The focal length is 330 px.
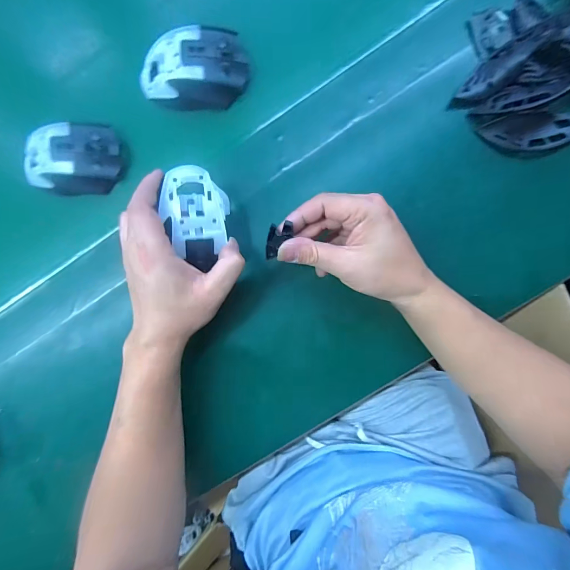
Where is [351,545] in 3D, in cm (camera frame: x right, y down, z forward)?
(5.8, 22.6, 28.8)

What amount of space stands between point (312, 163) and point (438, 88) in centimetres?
14.5

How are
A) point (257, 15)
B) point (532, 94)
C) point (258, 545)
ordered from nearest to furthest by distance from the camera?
point (532, 94)
point (257, 15)
point (258, 545)

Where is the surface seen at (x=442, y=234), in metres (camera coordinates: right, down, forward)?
(0.166, -0.053, 0.349)

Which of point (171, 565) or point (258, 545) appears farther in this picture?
point (258, 545)

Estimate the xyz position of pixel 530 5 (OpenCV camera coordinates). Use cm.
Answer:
(23.3, -26.5, 31.5)

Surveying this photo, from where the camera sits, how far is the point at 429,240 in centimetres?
34.8

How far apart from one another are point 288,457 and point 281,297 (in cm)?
22.9

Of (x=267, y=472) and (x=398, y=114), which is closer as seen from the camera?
(x=398, y=114)

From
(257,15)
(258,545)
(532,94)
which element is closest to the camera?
(532,94)

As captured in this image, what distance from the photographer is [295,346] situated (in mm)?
355

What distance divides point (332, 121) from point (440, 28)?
0.455ft

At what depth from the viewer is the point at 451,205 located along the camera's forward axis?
0.349 meters

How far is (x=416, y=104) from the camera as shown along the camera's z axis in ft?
1.118

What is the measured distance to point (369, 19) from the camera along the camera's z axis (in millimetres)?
352

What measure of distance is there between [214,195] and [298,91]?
0.156 metres

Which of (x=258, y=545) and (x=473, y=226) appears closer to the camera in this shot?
(x=473, y=226)

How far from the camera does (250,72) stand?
1.151 feet

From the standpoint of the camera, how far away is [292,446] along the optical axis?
1.446ft

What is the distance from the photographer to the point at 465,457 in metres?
0.387

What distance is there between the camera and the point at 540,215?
34.0 centimetres

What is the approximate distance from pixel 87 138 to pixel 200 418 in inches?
12.57

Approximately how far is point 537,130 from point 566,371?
0.229 metres
